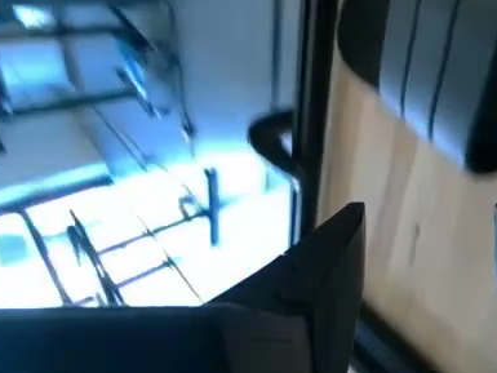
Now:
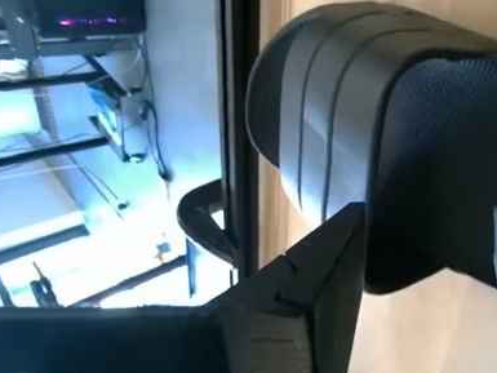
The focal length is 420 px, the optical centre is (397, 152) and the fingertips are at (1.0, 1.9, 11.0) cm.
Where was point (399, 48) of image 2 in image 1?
out of view
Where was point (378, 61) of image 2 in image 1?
out of view
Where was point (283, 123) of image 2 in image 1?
[387, 38]
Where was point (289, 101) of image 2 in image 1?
[398, 15]
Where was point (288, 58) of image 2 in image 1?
out of view
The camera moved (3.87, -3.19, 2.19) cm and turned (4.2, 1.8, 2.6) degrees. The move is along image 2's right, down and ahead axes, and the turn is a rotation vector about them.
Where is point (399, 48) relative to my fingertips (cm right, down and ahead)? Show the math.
Same point in image 1: out of view, so can't triangulate
Estimated depth ~ 13.7 cm
Right of the camera = (x - centre x) * depth / focal length = (399 - 397) * 13.7 / 420 = 0.1 cm
Down from the camera = (y - centre y) * depth / focal length = (48 - 152) * 13.7 / 420 = -3.4 cm
Offset = (right, down, depth) - fingertips = (0.1, -3.4, 13.7) - (1.0, 1.9, 11.0) = (-0.9, -5.3, 2.7) cm
Is that point where the fingertips would close? no
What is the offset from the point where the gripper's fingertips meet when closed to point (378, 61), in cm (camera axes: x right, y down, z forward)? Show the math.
Same point in image 1: out of view, so can't triangulate
Estimated depth ~ 13.6 cm
Right of the camera = (x - centre x) * depth / focal length = (378 - 397) * 13.6 / 420 = -0.6 cm
Down from the camera = (y - centre y) * depth / focal length = (61 - 152) * 13.6 / 420 = -2.9 cm
Offset = (right, down, depth) - fingertips = (-0.6, -2.9, 13.6) - (1.0, 1.9, 11.0) = (-1.6, -4.8, 2.6) cm
Is that point where the fingertips would close? no
